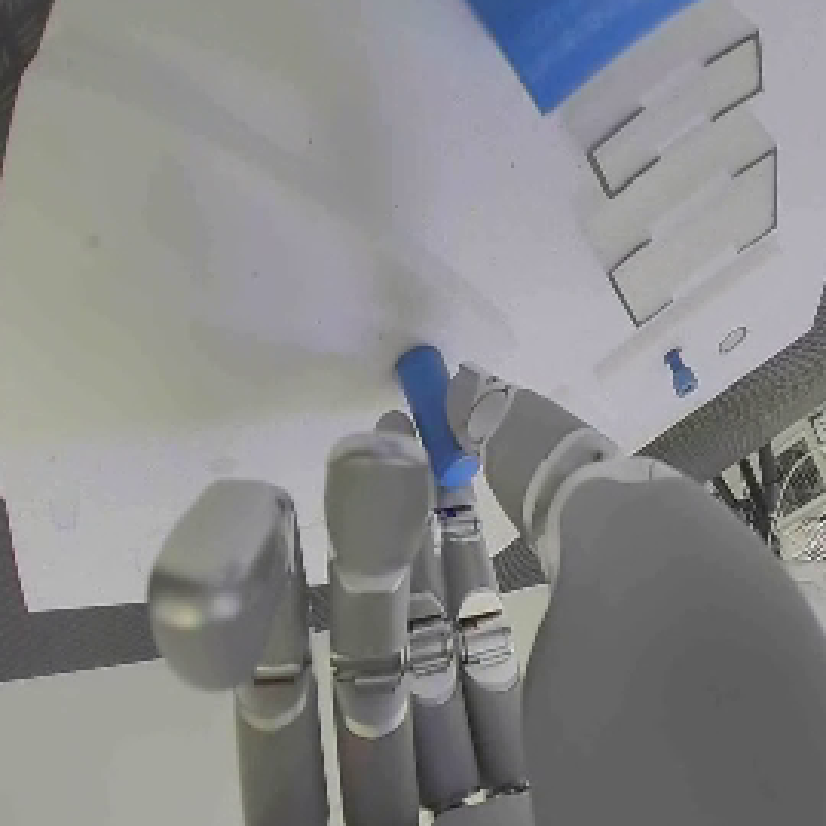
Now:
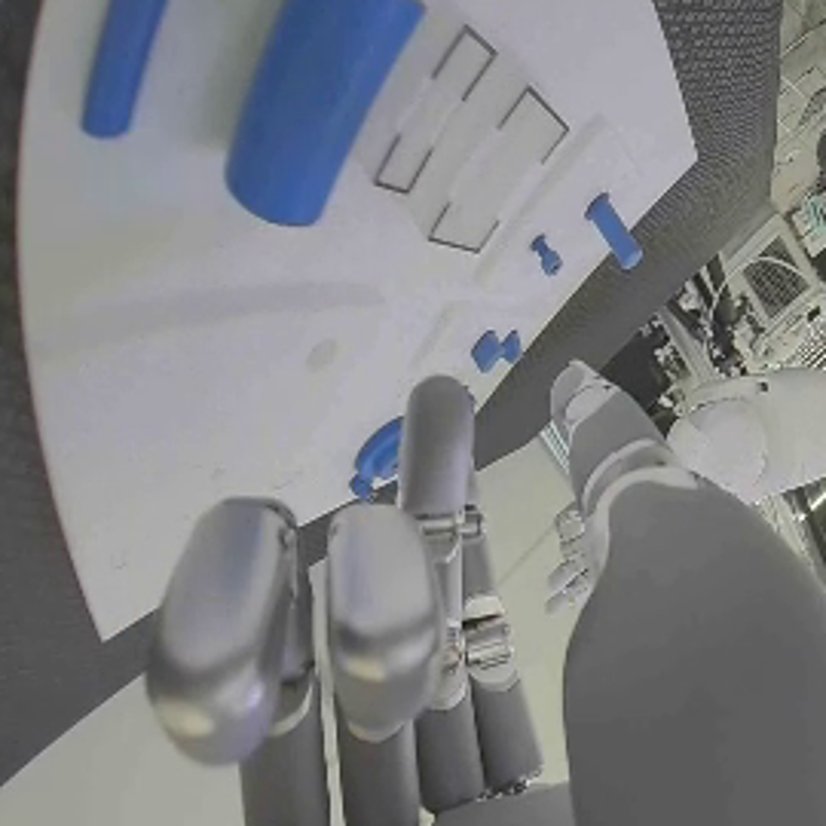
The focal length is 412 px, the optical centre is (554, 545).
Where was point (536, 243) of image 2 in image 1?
[671, 355]
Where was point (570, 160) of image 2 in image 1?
[735, 273]
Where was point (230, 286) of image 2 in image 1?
[351, 174]
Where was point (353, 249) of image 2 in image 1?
[512, 239]
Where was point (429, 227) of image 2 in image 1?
[614, 260]
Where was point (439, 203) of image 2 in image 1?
[635, 234]
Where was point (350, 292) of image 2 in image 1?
[482, 300]
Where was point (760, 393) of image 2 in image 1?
out of view
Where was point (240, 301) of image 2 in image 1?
[352, 209]
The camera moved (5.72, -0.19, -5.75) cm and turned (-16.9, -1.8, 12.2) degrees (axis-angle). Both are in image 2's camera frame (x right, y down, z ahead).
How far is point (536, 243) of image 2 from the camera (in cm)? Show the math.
Match in image 1: (671, 355)
Lens distortion: too large to triangulate
Estimated depth ≈ 23.8 cm
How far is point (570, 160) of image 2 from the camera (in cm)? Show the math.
Match in image 1: (735, 273)
Lens distortion: too large to triangulate
Estimated depth ≈ 19.3 cm
